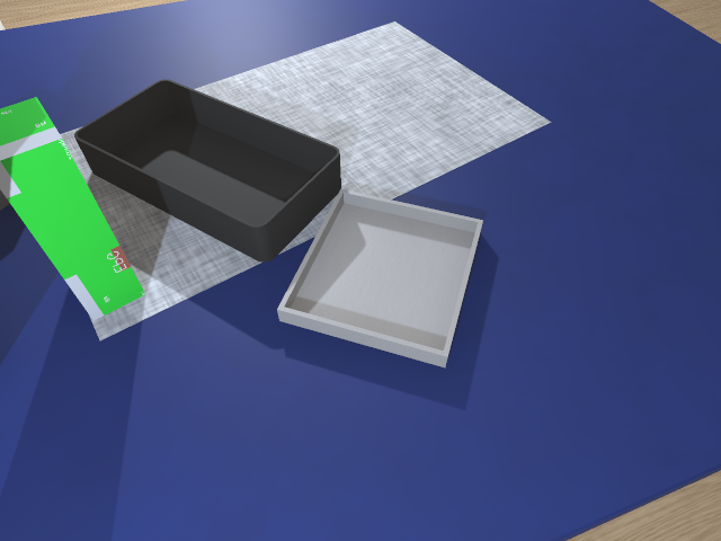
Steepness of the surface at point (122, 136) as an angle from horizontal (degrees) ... 90
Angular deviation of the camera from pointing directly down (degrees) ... 40
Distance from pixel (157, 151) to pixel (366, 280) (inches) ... 13.8
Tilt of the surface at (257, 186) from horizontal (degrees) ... 0
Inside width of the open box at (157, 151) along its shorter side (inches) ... 5.8
